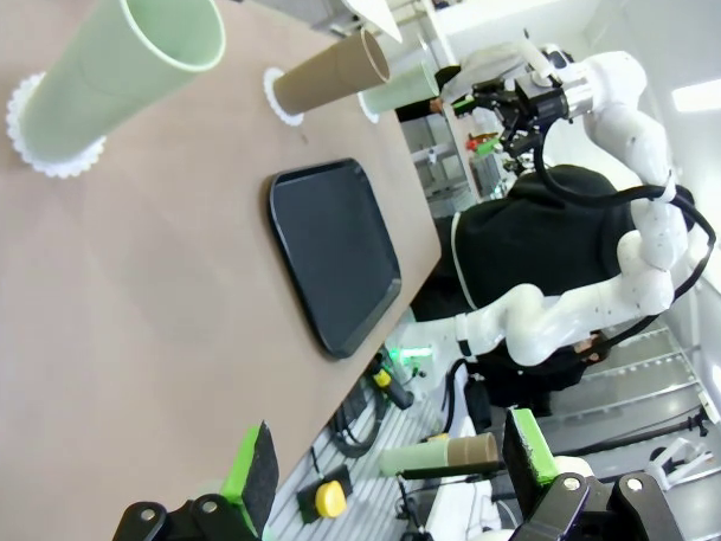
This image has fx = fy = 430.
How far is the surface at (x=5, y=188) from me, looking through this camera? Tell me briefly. Its depth is about 22.7 cm.
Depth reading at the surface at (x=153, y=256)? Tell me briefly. 34.7 cm, roughly.
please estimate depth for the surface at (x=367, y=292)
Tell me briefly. I'd say 70.3 cm.
